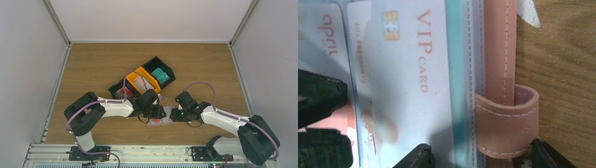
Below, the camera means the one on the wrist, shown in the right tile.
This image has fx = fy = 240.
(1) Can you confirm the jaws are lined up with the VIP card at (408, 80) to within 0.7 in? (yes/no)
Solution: No.
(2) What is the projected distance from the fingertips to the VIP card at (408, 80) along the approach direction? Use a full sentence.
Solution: Only counting the approach direction, the VIP card at (408, 80) is forward of the fingertip plane by 0.5 in.
